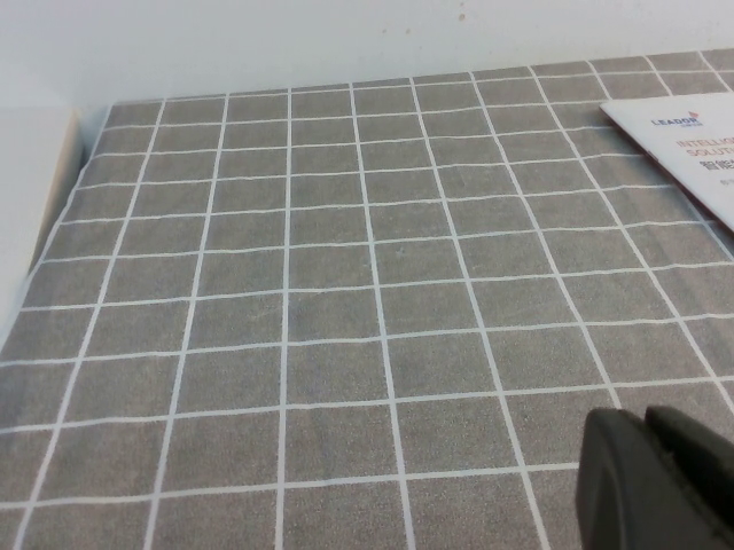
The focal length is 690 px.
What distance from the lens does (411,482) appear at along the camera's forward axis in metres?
0.28

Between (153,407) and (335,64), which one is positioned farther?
(335,64)

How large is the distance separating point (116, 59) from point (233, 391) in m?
0.34

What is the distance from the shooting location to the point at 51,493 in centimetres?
28.5

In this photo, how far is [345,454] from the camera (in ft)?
0.96

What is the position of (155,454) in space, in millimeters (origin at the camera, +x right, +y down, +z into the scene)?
(-89, 73, 298)

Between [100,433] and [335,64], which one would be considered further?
[335,64]

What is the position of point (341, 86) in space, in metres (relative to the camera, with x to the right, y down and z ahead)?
(-0.018, -0.165, 0.575)

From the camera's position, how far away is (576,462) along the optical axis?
0.29m

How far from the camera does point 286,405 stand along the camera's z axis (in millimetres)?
315

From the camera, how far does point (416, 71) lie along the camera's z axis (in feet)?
1.91

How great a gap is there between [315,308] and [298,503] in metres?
0.12

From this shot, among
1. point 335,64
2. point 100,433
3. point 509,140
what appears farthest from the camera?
point 335,64

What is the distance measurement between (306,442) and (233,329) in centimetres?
8.3

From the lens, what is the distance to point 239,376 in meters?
0.33

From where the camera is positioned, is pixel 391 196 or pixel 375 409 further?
pixel 391 196

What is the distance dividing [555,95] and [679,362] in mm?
290

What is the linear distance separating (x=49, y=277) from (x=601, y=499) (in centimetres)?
36.2

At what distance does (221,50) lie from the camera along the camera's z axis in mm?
545

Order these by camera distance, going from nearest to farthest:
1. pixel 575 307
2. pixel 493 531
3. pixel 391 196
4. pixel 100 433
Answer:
pixel 493 531
pixel 100 433
pixel 575 307
pixel 391 196

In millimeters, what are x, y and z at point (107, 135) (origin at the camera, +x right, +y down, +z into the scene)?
(-191, -111, 521)

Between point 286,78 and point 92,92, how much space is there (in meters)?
0.15

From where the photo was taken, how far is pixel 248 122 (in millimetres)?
532
